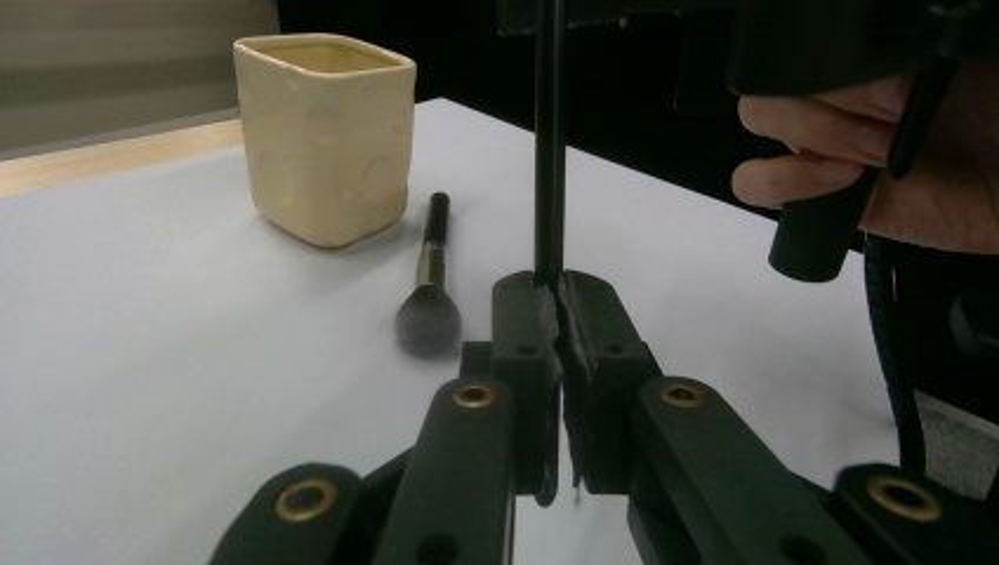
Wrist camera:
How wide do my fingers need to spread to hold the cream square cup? 9.4 cm
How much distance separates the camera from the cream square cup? 25.4 cm
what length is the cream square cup 13.5 cm
